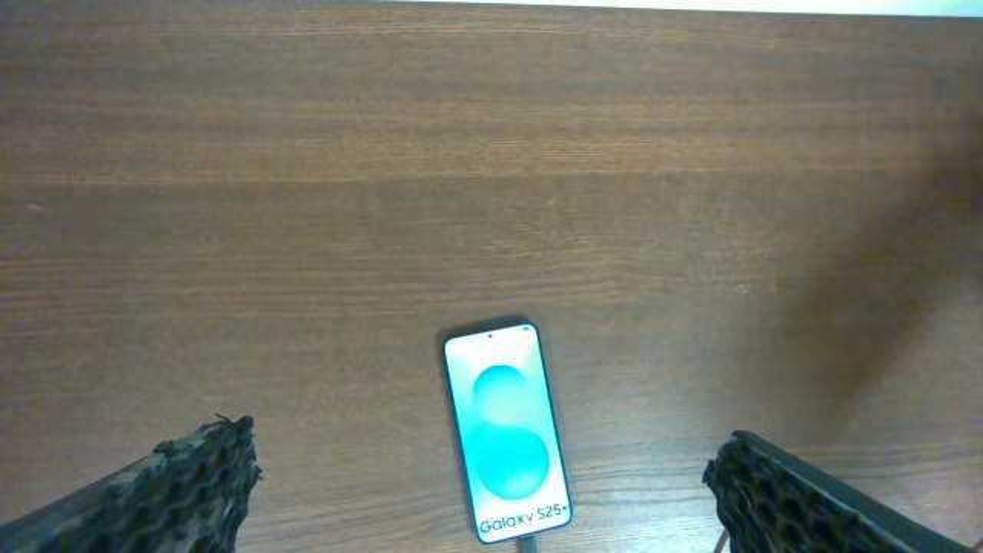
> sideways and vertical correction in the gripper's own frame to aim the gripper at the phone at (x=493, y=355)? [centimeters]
0.1 cm right / 15.0 cm down.
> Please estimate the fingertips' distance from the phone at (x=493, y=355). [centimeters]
29.0 cm.
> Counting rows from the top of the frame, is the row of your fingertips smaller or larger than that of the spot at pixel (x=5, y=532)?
Smaller.
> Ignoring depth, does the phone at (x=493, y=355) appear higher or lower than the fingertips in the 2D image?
Higher.
